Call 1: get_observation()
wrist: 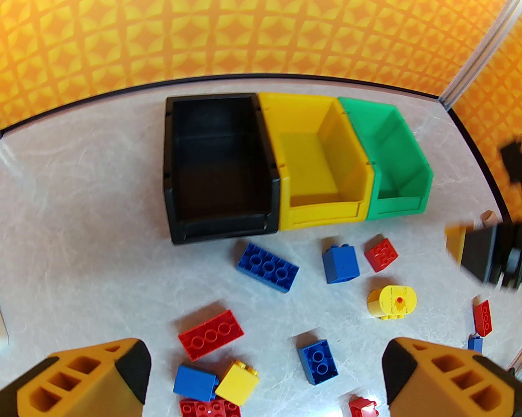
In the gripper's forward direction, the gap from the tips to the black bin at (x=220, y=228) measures 20 centimetres.
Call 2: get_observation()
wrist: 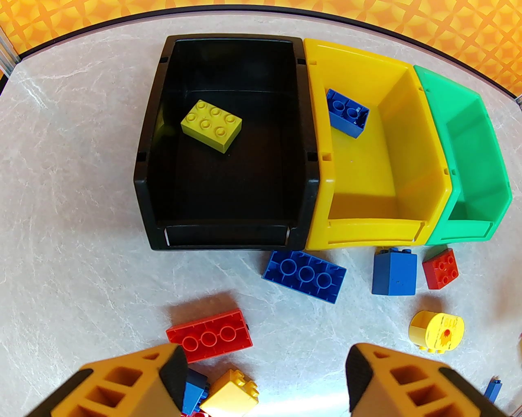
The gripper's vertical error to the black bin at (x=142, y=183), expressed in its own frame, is 3 centimetres up.
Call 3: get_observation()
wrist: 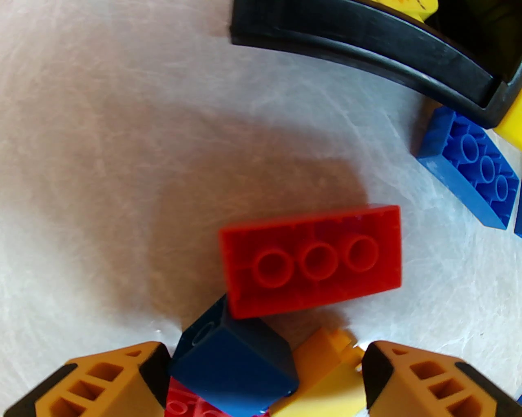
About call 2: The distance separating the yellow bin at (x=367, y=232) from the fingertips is 15 centimetres.
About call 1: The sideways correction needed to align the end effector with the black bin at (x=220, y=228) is 3 centimetres to the left.
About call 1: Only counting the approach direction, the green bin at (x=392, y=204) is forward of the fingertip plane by 25 centimetres.
